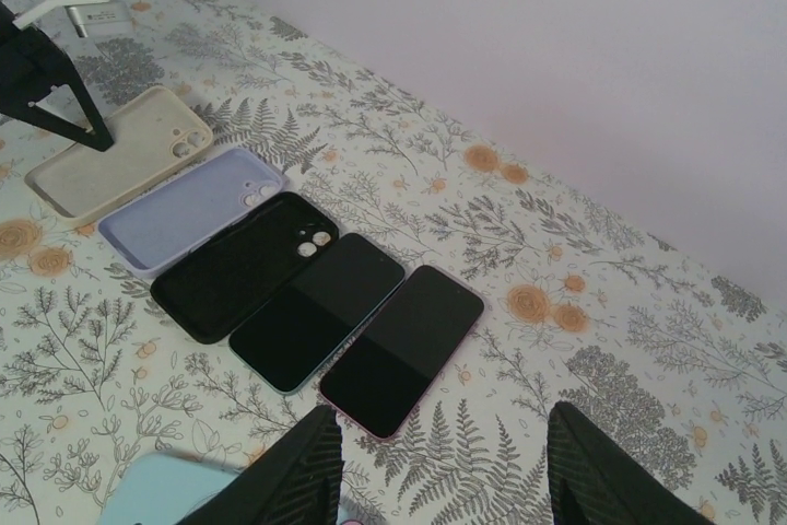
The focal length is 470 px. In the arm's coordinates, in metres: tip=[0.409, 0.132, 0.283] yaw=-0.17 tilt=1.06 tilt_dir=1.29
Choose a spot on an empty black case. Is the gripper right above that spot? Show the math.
Empty black case: at (243, 263)
Where the gripper would land: below the picture
Gap right in the picture ≈ -0.134 m
Gap up in the picture ≈ 0.204 m
Picture right, in the arm's axes = (cos(yaw), sin(yaw)) = (cos(-0.17), sin(-0.17)) = (0.986, -0.169)
Picture up, in the arm's axes = (-sin(yaw), cos(yaw)) = (0.169, 0.986)
Move = gap right × picture right + gap up × picture up = -0.134 × (0.986, -0.169) + 0.204 × (0.169, 0.986) = (-0.098, 0.224) m
New position = tip + move = (0.409, 0.132) + (-0.098, 0.224) = (0.311, 0.356) m
Length of the move = √((-0.098)² + 0.224²) = 0.244 m
Lined up (within 0.02 m)? 0.244 ≥ 0.02, so no
